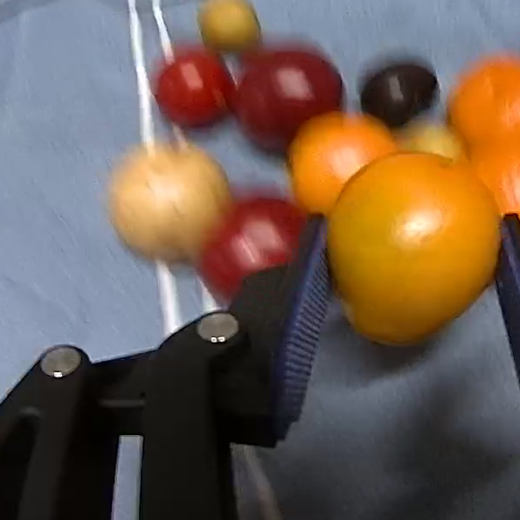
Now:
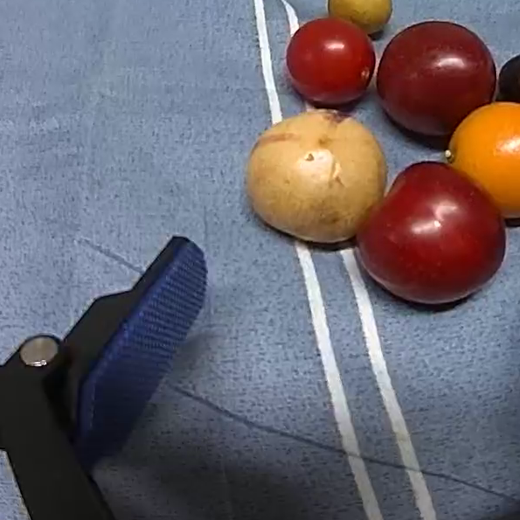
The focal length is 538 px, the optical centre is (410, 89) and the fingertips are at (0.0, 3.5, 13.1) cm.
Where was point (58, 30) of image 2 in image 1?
out of view
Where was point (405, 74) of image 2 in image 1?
[253, 97]
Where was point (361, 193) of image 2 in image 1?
[199, 219]
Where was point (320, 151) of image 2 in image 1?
[160, 185]
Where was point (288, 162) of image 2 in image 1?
[135, 196]
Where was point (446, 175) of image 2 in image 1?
[269, 199]
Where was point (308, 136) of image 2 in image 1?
[151, 171]
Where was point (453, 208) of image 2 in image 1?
[264, 234]
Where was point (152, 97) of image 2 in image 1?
[45, 134]
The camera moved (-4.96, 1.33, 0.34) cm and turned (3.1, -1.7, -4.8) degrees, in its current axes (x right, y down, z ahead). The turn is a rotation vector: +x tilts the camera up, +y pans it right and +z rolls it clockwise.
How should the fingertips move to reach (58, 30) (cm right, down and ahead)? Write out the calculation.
In image 1: out of view, so can't triangulate
Estimated depth ≈ 19.0 cm
Right of the camera ≈ -14.8 cm
Down from the camera ≈ -2.5 cm
Offset = (right, down, depth) − fingertips = (-14.8, -2.5, 19.0) − (0.0, 3.5, 13.1) = (-14.8, -6.0, 5.9) cm
Between the fingers? no
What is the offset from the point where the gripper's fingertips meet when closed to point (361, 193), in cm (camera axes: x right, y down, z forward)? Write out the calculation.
In image 1: (199, 219)
Lens distortion: too large to triangulate
Estimated depth ≈ 14.7 cm
Right of the camera = (x − centre x) × depth ÷ focal length = (361 − 410) × 14.7 ÷ 538 = -1.3 cm
Down from the camera = (y − centre y) × depth ÷ focal length = (193 − 89) × 14.7 ÷ 538 = 2.8 cm
Offset = (right, down, depth) − fingertips = (-1.3, 2.8, 14.7) − (0.0, 3.5, 13.1) = (-1.3, -0.7, 1.6) cm
Between the fingers? no
